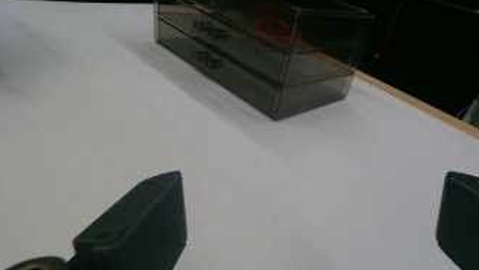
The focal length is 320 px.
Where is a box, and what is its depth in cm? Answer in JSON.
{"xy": [276, 47], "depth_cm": 28.9}
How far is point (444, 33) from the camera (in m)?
1.67
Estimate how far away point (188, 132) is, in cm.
27.3
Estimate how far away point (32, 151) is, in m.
0.21
